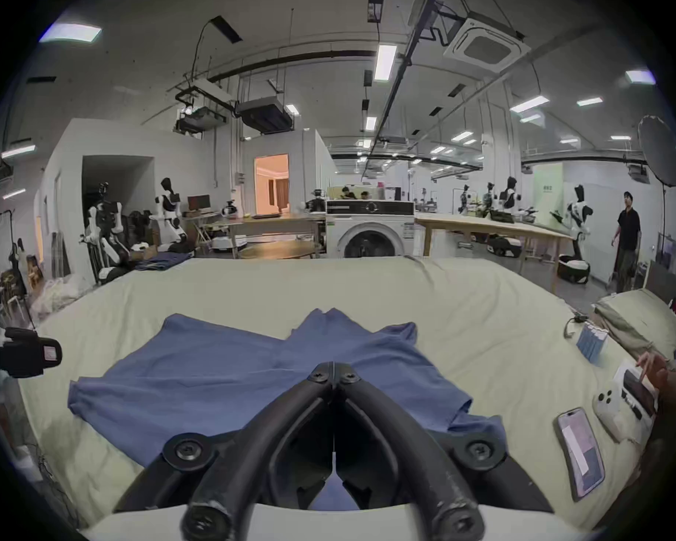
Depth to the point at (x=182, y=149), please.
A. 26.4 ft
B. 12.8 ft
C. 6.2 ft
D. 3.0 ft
B
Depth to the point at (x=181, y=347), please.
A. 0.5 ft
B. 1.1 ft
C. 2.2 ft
B
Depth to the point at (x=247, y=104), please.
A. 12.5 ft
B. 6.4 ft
A
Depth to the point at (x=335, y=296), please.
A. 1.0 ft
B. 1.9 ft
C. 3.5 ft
B
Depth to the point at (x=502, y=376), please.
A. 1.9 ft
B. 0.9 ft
B
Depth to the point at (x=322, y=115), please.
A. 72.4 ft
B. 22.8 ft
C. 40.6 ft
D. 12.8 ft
B
